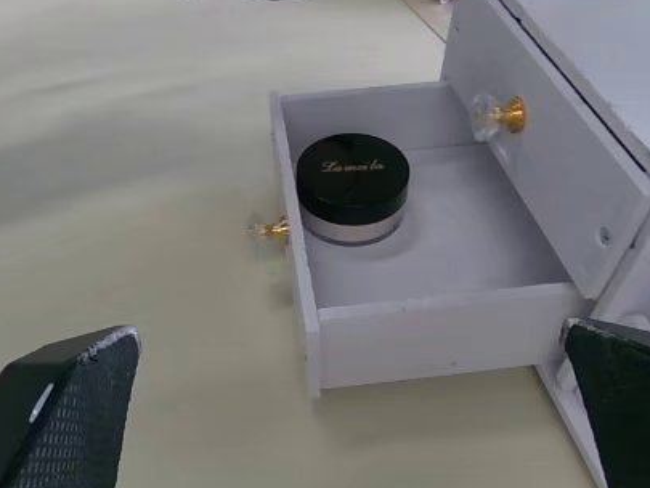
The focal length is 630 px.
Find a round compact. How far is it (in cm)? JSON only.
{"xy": [350, 175], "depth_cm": 29.3}
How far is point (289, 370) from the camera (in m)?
0.269
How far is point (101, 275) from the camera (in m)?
0.303
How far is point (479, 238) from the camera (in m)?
0.301
